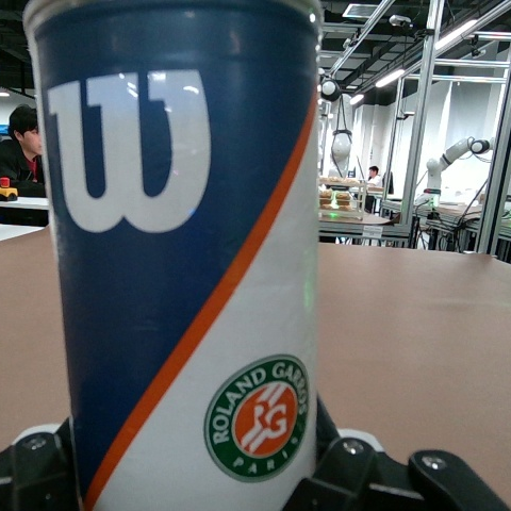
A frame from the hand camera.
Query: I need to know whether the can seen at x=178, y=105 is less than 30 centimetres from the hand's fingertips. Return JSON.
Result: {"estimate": true}
